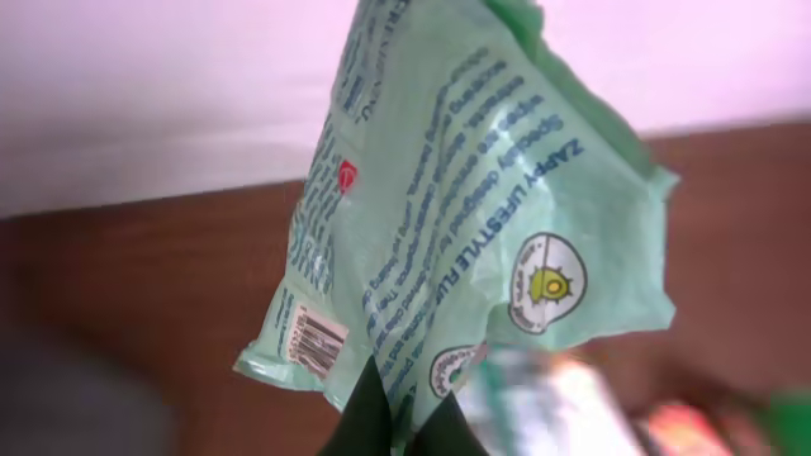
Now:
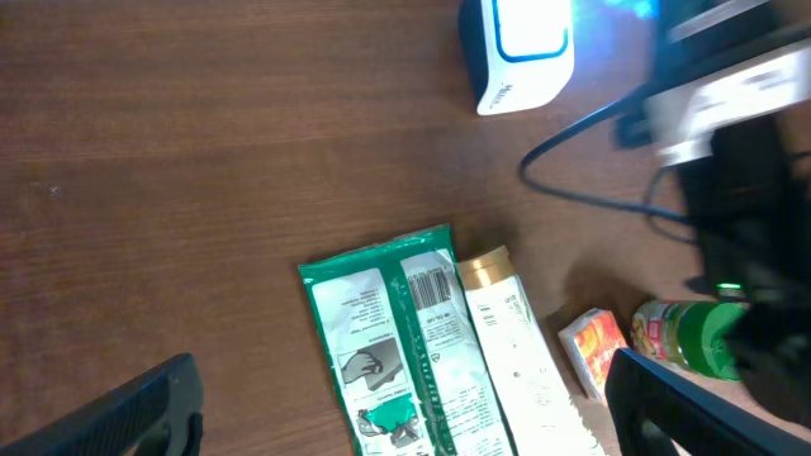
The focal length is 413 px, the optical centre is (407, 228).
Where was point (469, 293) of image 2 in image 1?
[550, 382]
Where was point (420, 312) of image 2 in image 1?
[508, 397]
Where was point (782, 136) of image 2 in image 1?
moved
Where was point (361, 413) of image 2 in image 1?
out of view
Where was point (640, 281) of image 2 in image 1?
[726, 381]
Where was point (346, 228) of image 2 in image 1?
hidden
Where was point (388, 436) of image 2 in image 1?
out of view
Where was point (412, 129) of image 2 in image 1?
hidden
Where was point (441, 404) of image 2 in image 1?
out of view
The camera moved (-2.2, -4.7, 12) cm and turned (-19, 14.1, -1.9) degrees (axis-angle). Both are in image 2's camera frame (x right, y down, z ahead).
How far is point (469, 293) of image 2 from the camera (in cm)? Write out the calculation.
In image 1: (550, 382)
Lens distortion: small
With the camera's turn undone = (550, 382) rotated by (19, -14.1, 1.9) degrees = (435, 237)
Parallax in y = 237 - 293 = -56 px
Pixels from centre = 237 - 228 = 9 px
Depth = (focal length * move down - pixels from centre * move ahead) / parallax = (413 * (-4.7) - 9 * 12) / (-56) = (-1941.1 - 108) / (-56) = -2049.1 / (-56) = 36.6 cm
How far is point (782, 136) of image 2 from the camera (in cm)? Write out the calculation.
In image 1: it moved, so can't triangulate
Depth: about 23.0 cm
